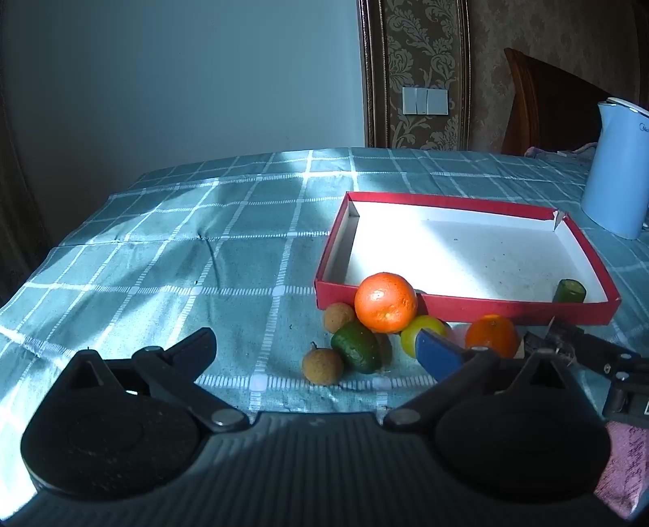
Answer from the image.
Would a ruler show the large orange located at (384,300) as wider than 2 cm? yes
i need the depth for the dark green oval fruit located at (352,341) 20.6 cm
